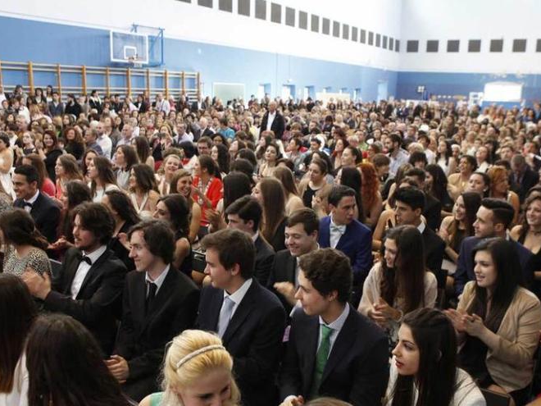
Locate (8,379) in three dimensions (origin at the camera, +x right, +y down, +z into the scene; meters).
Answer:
(-1.15, 0.77, 2.24)

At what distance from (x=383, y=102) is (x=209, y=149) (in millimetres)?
16668

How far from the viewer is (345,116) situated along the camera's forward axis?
1615cm

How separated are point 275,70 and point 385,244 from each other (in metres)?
22.0

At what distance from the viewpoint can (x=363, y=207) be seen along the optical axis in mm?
5568

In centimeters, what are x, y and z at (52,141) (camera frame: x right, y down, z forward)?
(-328, -93, 765)

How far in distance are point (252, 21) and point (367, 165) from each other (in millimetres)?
18267

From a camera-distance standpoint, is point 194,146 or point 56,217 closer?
point 56,217

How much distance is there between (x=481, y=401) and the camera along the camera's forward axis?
207 cm

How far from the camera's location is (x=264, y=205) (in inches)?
176

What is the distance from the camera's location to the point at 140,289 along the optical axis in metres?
3.15

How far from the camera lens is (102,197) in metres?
5.42

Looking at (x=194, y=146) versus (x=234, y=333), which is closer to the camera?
(x=234, y=333)

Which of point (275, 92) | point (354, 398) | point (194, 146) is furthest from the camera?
point (275, 92)

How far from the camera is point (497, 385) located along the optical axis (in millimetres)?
2844

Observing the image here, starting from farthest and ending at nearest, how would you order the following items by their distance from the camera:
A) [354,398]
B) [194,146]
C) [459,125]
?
[459,125]
[194,146]
[354,398]

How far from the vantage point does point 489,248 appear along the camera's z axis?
2869 mm

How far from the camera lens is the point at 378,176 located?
21.0 feet

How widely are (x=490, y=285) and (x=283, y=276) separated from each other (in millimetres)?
1393

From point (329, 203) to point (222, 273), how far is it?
1642 millimetres

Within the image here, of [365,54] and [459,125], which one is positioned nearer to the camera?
[459,125]

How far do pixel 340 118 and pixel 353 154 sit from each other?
7260 mm

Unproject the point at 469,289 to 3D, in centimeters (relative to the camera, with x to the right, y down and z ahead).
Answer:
(127, 55, 313)
